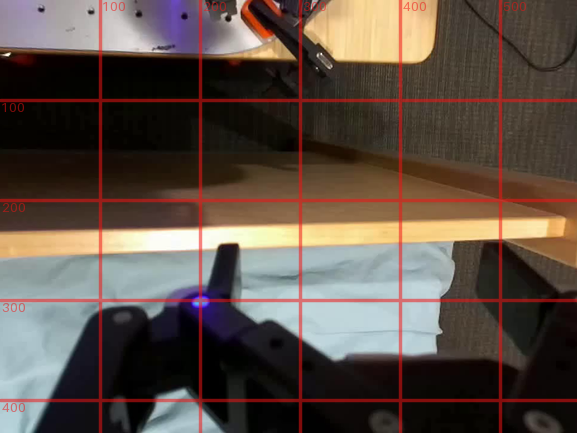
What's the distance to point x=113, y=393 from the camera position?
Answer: 8.4 centimetres
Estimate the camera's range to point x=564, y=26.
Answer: 107.4 centimetres
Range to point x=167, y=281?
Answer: 49.0 centimetres
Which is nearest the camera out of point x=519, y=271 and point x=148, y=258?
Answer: point x=519, y=271
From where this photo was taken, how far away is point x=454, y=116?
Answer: 105.3 centimetres
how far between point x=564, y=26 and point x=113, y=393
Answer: 130.5 centimetres
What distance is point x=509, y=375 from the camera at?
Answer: 9.3 centimetres
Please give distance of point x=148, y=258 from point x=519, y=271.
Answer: 41.1 centimetres
